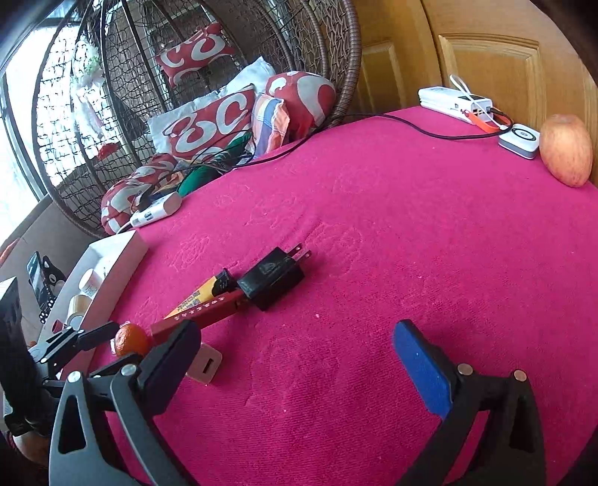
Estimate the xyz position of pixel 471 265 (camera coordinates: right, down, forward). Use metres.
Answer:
(0.121, 0.009, 0.126)

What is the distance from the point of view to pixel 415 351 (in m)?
0.083

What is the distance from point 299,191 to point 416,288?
0.586 ft

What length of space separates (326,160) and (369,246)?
0.177 m

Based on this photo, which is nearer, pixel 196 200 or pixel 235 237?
pixel 235 237

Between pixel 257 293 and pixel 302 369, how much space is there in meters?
0.060

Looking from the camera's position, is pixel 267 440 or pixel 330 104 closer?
pixel 267 440

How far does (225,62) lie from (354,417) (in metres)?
1.135

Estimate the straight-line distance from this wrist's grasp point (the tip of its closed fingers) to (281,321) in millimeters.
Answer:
31

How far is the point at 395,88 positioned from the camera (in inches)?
17.83

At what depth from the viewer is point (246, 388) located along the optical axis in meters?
0.128

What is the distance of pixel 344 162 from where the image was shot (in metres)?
0.278

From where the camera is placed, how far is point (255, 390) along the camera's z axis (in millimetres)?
126

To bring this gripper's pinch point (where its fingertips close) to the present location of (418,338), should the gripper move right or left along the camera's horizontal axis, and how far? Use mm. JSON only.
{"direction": "right", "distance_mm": 52}

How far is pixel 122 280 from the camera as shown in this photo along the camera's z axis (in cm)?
26.8

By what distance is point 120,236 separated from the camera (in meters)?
0.326

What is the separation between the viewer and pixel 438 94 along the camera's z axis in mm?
283

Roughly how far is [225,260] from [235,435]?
16.3 cm

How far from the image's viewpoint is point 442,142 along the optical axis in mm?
236

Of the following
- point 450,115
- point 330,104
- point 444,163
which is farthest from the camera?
point 330,104

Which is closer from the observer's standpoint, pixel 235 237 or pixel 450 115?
pixel 235 237

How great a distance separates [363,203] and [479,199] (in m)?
0.116

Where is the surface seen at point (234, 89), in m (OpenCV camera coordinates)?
(-0.242, -0.639, 0.712)

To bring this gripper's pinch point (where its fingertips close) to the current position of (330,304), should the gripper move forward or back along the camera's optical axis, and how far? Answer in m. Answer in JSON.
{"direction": "forward", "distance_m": 0.022}

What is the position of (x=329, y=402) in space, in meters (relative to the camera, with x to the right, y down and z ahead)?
(0.018, 0.083, 0.107)

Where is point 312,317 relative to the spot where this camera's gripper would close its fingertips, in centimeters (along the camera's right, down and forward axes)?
(0.9, 0.7, 2.0)

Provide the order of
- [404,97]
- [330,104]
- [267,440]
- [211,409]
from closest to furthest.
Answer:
[267,440], [211,409], [330,104], [404,97]
